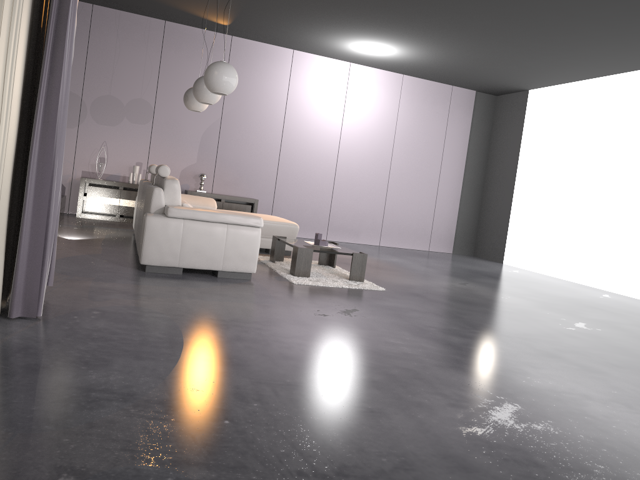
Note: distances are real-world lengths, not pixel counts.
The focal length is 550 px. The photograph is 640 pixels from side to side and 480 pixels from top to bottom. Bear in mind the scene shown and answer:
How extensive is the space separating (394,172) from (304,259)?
4.96 meters

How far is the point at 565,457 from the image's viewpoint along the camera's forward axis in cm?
196

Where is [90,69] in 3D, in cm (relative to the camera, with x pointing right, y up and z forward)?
(-327, 204, 791)

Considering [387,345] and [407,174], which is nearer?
[387,345]

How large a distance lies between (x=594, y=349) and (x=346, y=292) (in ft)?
6.17

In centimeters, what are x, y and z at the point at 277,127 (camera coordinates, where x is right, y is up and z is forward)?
(-69, 136, 889)

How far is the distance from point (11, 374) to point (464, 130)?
911cm

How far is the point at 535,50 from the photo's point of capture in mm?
7206

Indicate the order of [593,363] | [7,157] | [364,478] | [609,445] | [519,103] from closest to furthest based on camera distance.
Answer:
[364,478] < [609,445] < [7,157] < [593,363] < [519,103]

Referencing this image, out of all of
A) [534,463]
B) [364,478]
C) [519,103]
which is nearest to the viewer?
[364,478]

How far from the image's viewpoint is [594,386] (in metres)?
2.88

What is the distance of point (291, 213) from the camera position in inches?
358

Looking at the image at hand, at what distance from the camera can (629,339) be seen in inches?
169

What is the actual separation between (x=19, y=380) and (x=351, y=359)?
4.86ft

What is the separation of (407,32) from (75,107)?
186 inches

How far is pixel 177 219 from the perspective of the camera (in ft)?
14.4

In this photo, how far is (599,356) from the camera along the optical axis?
3578 millimetres

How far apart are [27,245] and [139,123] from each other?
19.2 ft

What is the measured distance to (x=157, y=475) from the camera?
149 cm

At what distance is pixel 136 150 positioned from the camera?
820cm

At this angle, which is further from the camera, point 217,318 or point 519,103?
point 519,103

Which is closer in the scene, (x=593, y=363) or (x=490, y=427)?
(x=490, y=427)

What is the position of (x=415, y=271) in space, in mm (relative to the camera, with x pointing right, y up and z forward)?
(1162, -718, 6750)
